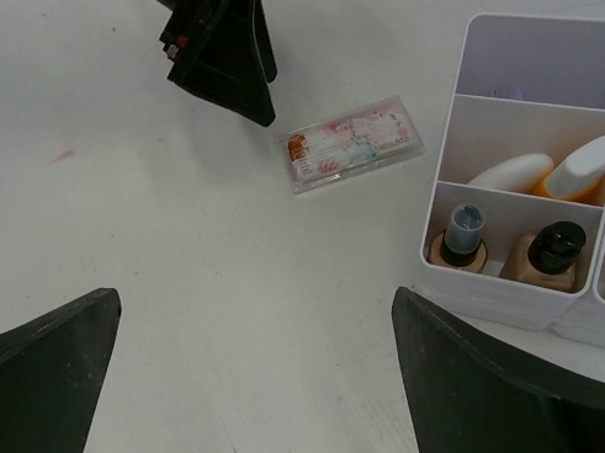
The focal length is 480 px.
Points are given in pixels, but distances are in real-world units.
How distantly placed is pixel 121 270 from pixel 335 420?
0.219 meters

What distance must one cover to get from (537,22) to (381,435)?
0.276 meters

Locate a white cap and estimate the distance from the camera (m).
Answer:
(571, 168), 0.264 m

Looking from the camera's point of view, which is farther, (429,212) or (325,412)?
(325,412)

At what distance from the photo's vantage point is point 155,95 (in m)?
0.508

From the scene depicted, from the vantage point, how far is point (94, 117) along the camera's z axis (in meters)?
0.506

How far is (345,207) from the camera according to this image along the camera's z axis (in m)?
0.409

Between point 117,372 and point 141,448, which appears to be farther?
point 117,372

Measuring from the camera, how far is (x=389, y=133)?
0.441 meters

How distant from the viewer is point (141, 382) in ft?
1.170

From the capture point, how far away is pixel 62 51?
57.0cm

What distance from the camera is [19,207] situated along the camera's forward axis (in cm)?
46.0

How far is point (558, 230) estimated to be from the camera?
268 mm

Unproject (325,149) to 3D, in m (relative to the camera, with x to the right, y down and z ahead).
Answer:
(0.021, -0.069, 0.442)

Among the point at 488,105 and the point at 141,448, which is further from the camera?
the point at 141,448

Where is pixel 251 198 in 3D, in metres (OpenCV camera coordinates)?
(-0.045, -0.024, 0.427)

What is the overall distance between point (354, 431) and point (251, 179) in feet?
0.754
